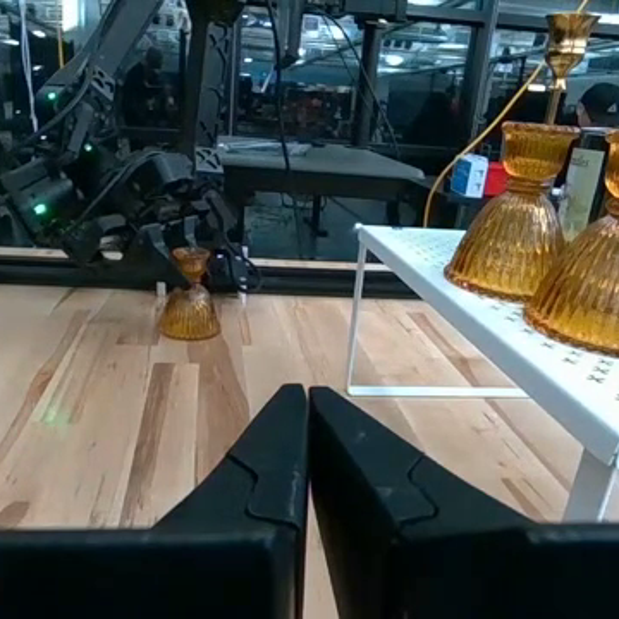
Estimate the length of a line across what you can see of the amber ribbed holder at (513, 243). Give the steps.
Physical span ~ 9.5 cm
Edge pixels: (490, 294), (556, 126)
Apparent span = sqrt((556 - 490)**2 + (294 - 126)**2) = 180 px
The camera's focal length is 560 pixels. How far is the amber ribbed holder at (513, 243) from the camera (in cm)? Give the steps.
Distance from the camera = focal length * physical span / apparent span = 560 * 9.5 / 180 = 29.6 cm
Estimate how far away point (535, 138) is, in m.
0.299
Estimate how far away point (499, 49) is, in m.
3.039
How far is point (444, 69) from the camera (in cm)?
304.7
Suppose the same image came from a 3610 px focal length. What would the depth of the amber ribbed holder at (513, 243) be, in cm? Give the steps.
Distance from the camera = focal length * physical span / apparent span = 3610 * 9.5 / 180 = 190.5 cm
